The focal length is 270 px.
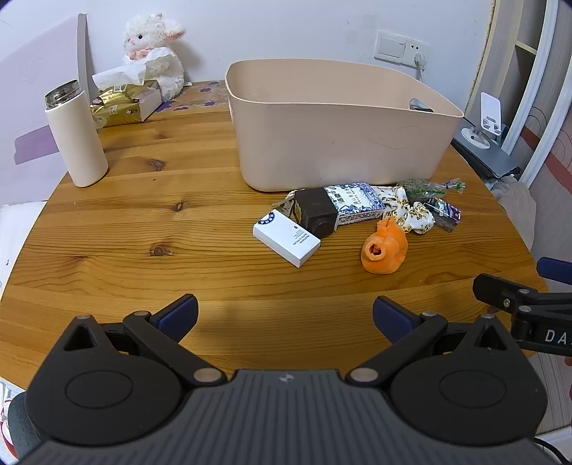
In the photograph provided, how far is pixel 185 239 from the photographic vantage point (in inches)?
10.31

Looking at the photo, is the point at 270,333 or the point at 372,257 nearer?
the point at 270,333

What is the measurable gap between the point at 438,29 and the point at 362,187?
67.5 centimetres

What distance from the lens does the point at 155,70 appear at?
0.450m

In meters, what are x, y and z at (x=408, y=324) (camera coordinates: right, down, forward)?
(0.050, 0.038, 0.097)

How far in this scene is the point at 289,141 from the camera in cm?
25.3

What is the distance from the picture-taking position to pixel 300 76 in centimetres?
37.9

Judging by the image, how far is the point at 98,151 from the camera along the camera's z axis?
0.305 m

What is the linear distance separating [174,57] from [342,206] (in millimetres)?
544

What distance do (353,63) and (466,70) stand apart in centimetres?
58.6

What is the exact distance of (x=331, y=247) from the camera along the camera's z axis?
0.266 m

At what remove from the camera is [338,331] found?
0.207 metres

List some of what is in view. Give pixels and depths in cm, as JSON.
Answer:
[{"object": "white thermos", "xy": [77, 134], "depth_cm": 25.5}, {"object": "floral scrunchie", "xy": [408, 211], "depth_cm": 27.7}, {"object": "small purple carton", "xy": [443, 213], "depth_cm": 28.0}, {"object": "orange sock", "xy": [384, 249], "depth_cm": 23.0}, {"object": "green wrapped bag", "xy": [429, 186], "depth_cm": 29.0}, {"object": "blue-patterned packet", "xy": [358, 204], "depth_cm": 27.8}]

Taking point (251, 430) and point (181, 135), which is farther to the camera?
point (181, 135)

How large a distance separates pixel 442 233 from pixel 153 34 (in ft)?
2.169

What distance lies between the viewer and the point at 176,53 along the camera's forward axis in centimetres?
53.6

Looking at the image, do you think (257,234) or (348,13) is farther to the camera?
(348,13)

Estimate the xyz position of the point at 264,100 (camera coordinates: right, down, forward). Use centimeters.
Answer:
(-3.7, -21.5, 39.8)
